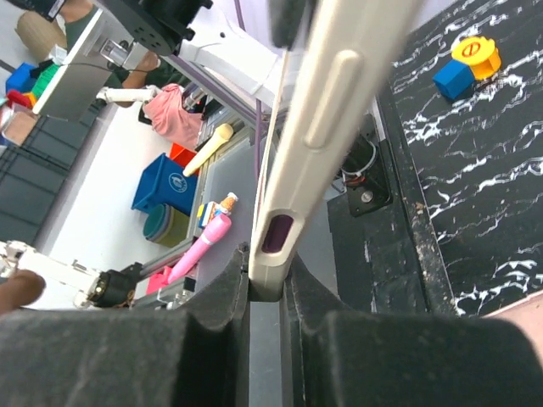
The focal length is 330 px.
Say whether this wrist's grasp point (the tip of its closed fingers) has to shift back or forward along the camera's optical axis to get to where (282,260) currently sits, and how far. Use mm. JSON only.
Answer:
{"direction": "back", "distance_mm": 53}

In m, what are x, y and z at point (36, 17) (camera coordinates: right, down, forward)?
(-1.751, -1.407, 2.443)

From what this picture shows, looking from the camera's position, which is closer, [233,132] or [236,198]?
[236,198]

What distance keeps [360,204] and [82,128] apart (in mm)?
2398

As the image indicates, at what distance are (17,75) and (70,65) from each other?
216.0cm

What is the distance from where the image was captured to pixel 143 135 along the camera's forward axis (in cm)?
275.8

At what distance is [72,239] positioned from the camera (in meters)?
2.067

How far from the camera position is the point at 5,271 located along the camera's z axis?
2.651 ft

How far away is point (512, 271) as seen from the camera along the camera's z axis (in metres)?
0.341

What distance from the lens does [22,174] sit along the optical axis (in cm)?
194.2

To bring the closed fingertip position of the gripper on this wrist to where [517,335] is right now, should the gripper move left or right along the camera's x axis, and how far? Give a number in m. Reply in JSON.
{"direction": "right", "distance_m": 0.026}

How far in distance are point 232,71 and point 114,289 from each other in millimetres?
743

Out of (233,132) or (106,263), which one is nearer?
(233,132)

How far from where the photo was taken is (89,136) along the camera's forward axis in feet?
7.893

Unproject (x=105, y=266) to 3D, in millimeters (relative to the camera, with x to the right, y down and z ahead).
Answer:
(-1081, 389, 2149)

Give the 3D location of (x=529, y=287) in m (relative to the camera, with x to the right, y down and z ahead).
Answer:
(0.254, 0.080, 0.324)

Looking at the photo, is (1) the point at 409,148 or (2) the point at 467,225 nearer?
(2) the point at 467,225

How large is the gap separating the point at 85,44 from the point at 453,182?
82.9cm

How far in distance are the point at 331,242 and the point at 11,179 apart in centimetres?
210.7

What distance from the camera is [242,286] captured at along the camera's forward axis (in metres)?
0.096

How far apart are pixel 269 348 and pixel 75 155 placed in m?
2.223

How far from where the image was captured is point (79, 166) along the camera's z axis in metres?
2.267

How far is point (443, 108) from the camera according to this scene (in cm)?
49.5

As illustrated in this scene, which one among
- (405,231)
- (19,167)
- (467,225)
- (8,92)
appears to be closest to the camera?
(467,225)

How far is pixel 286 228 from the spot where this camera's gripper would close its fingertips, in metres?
0.065

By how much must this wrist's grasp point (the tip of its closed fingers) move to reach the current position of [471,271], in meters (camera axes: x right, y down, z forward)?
(0.224, 0.053, 0.219)

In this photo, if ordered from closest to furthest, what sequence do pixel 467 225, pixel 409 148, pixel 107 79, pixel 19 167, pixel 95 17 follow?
pixel 467 225, pixel 409 148, pixel 95 17, pixel 107 79, pixel 19 167
